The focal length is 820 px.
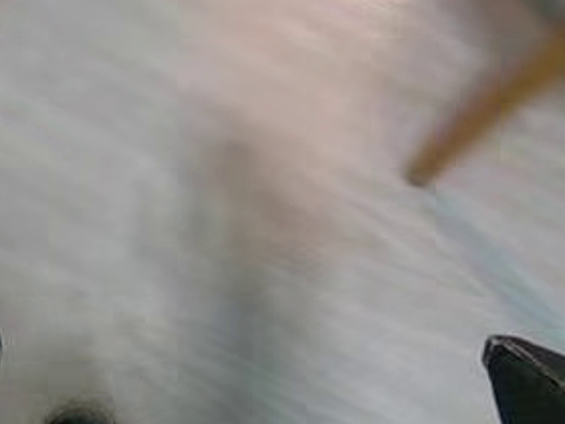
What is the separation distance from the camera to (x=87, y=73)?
0.667 metres

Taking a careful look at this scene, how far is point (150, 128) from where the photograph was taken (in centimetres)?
66.9

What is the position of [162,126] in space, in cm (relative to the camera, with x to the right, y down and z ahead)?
(-9.9, -7.1, 67.0)

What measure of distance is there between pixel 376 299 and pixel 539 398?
57.8 centimetres

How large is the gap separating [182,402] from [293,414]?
8.9 cm

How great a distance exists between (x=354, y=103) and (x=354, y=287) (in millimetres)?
151

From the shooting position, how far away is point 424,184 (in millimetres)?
691

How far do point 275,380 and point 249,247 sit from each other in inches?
4.30

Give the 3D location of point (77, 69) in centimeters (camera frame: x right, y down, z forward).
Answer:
(-17.0, -11.8, 66.7)

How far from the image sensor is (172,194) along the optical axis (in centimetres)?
66.5

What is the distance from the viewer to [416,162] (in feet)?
2.252

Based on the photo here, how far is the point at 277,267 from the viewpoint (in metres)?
0.668

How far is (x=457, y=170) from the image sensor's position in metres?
0.698

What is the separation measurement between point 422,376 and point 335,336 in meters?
0.076

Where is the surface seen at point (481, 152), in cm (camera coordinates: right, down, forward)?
(16.2, -4.8, 70.3)

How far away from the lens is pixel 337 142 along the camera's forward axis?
27.06 inches

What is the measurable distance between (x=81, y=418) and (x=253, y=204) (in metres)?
0.220

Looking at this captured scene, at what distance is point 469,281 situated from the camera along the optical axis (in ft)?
2.247
